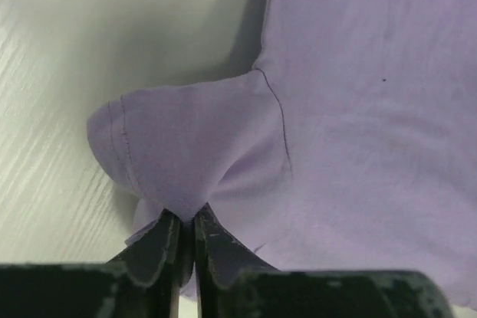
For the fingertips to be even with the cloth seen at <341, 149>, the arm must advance 76 mm.
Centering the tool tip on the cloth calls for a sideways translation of 108 mm to the right.
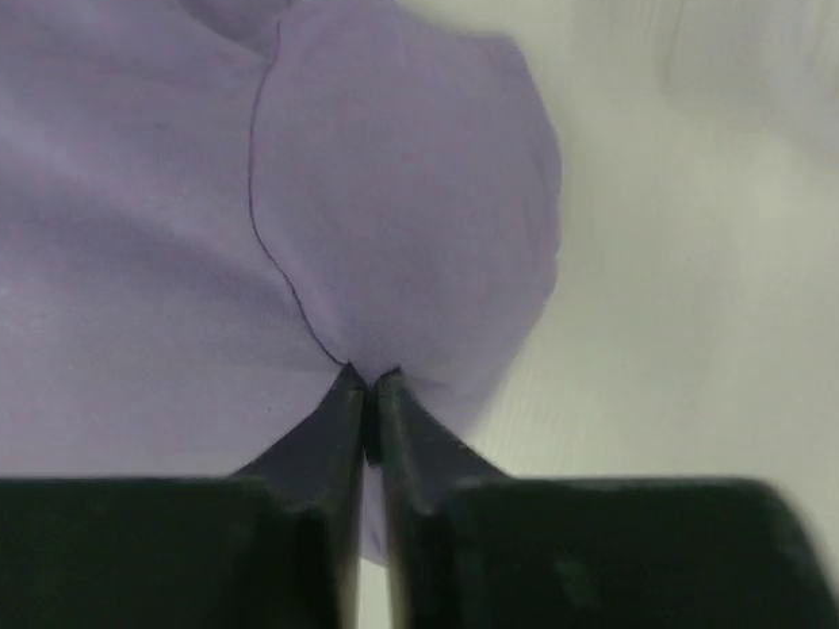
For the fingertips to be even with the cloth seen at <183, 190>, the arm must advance 92 mm.
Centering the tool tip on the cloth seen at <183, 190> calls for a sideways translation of 72 mm to the left.
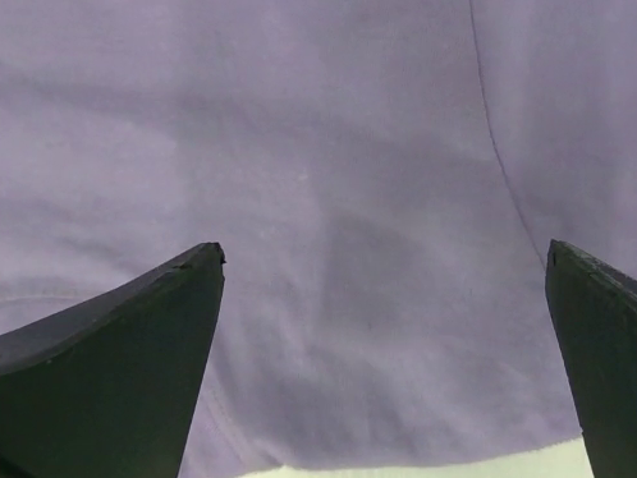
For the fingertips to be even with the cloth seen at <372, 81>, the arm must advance 76 mm.
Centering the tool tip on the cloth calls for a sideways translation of 4 mm to the left.
